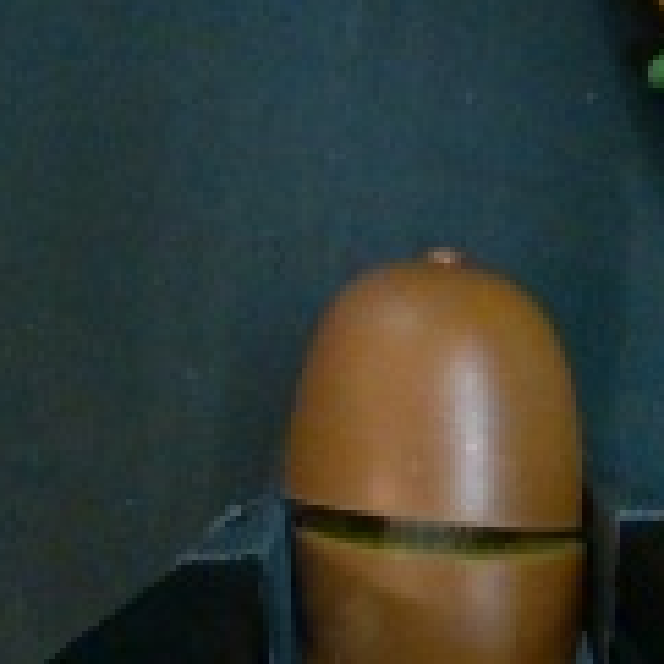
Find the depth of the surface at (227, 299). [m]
roughly 0.181 metres
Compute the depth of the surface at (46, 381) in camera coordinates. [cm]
roughly 18.4 centimetres
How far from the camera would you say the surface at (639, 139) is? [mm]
roughly 173 millimetres
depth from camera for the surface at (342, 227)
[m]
roughly 0.179 metres
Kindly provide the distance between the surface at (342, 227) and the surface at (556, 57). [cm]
roughly 5.1 centimetres
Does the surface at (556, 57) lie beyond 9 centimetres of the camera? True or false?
true
